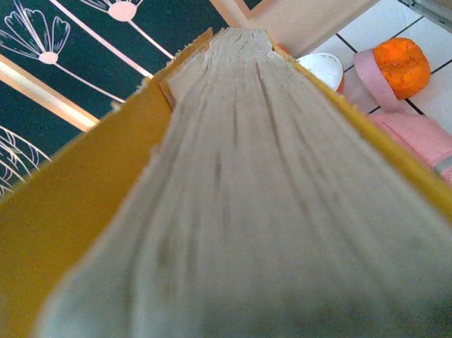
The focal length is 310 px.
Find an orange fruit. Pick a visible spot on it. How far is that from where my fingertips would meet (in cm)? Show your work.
Where the fingertips would meet: at (240, 289), depth ≈ 9.3 cm
Orange fruit: at (400, 64), depth ≈ 36.8 cm
Forward = object depth - fingertip depth = 36.8 - 9.3 = 27.5 cm
Right of the fingertips ≈ 19.6 cm
Down from the fingertips ≈ -16.6 cm
Straight-line distance = √(forward² + right² + down²) = √(27.5² + 19.6² + (-16.6)²) = 37.6 cm
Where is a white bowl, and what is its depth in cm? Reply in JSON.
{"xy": [321, 67], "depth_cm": 45.4}
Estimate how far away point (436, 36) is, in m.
0.414
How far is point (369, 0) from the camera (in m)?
0.546
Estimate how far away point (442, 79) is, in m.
0.380
